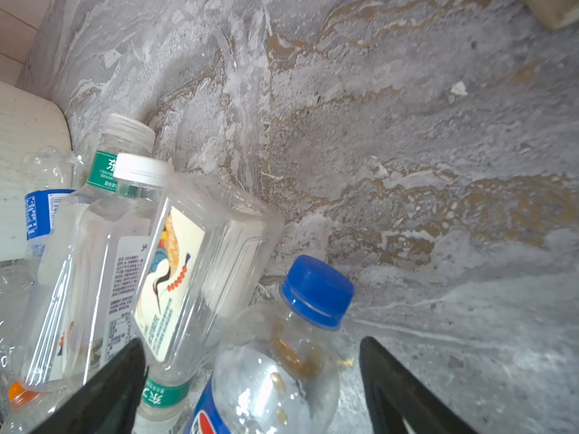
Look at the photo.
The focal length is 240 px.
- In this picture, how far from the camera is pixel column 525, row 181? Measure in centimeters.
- ~11.6 cm
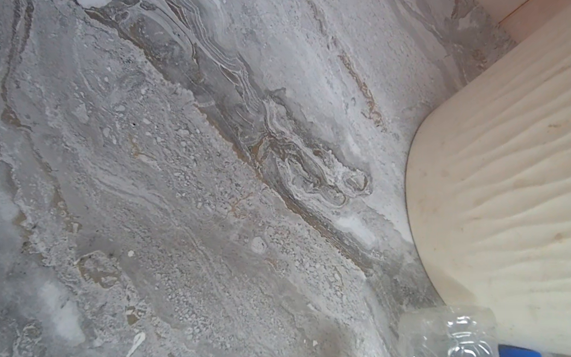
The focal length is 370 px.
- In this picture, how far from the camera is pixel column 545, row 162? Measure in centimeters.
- ~20.3 cm
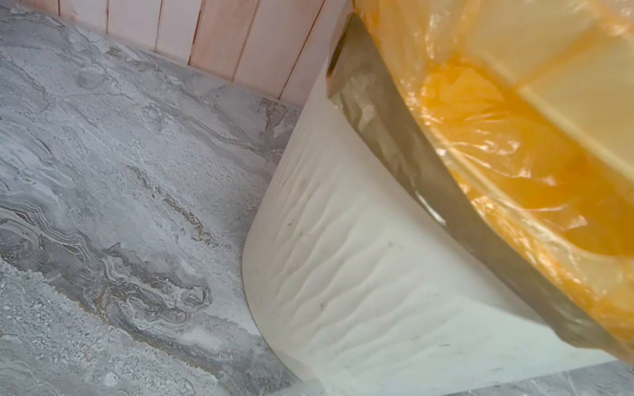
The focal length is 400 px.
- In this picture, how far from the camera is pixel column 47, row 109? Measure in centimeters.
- ~37.9 cm
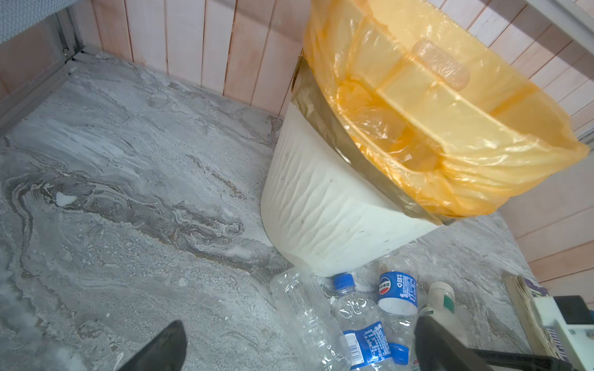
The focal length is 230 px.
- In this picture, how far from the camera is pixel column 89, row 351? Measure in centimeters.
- ~23.1 cm
